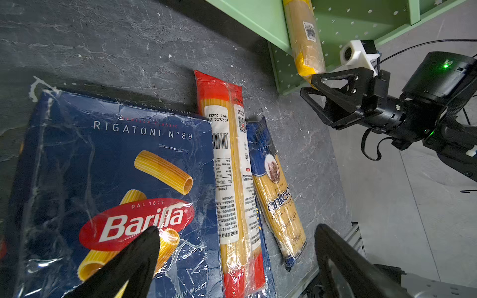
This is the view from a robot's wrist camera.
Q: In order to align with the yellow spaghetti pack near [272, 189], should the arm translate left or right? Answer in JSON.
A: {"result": "right"}
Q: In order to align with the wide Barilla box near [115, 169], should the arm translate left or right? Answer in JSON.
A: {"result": "left"}
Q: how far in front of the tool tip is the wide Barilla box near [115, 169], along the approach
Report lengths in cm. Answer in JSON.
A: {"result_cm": 5.5}
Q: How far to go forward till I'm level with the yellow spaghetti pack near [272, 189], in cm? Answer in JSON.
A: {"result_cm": 18.6}
